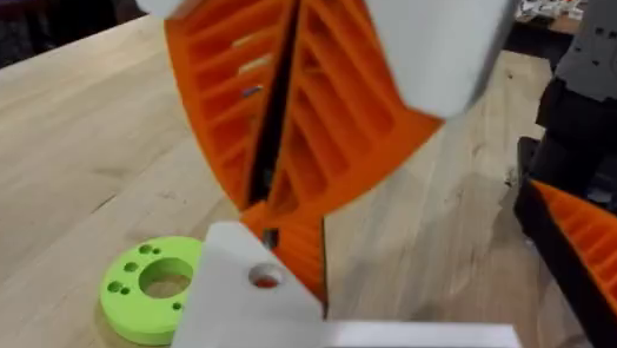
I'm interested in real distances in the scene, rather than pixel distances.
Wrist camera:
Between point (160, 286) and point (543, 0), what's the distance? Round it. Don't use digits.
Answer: One hundred fifty-four centimetres.
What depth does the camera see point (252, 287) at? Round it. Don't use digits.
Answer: Sixteen centimetres.
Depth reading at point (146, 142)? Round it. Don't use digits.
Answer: Forty-nine centimetres.
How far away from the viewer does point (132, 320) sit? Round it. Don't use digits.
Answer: Twenty-nine centimetres.
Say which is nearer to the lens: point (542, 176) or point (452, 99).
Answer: Point (452, 99).
